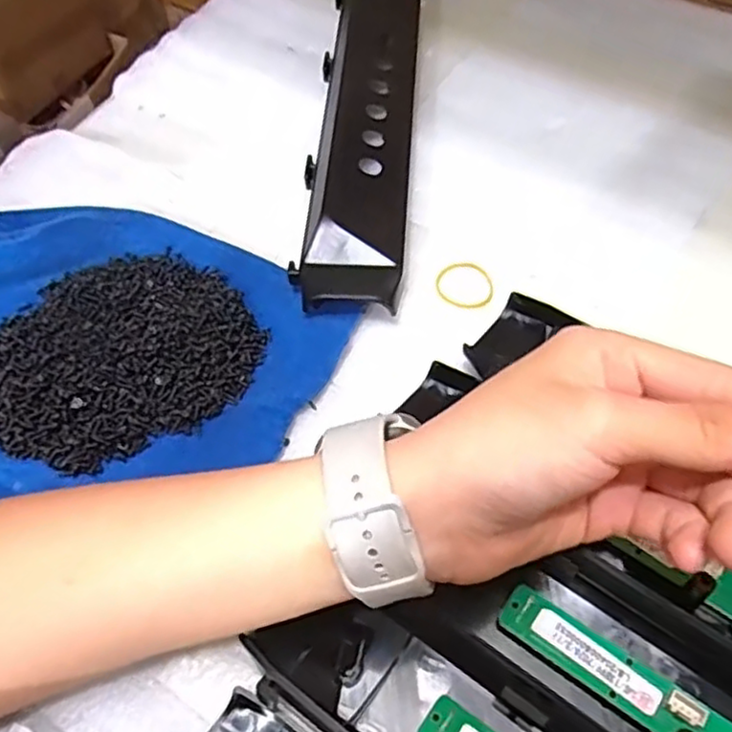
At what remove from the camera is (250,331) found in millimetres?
340

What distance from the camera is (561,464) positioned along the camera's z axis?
0.610 feet

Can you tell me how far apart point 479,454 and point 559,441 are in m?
0.022

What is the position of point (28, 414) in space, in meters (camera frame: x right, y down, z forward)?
(-0.152, 0.022, 0.316)

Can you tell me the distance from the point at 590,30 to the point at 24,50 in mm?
1290

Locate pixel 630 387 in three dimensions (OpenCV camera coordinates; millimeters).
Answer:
(82, 7, 209)

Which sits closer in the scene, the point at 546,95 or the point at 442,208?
the point at 442,208

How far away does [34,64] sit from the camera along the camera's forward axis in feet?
4.688

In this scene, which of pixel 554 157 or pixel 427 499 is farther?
pixel 554 157

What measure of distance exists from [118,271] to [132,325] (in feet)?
0.117

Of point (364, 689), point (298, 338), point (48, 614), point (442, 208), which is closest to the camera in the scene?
point (48, 614)

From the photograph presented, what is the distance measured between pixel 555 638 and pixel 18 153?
1.300 feet

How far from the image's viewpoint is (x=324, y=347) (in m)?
0.336

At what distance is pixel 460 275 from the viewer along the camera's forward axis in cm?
35.8

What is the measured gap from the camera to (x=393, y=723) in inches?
9.82

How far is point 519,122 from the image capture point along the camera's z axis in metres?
0.418

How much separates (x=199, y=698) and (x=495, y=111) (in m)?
0.356

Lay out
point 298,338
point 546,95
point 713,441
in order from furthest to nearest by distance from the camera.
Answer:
1. point 546,95
2. point 298,338
3. point 713,441

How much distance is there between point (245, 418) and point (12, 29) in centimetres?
135.2

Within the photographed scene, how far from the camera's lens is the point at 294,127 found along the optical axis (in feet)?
1.517

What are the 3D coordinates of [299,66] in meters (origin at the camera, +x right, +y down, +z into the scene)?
(-0.044, -0.199, 0.469)

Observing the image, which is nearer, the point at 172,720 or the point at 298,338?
the point at 172,720

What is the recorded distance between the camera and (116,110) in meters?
0.451
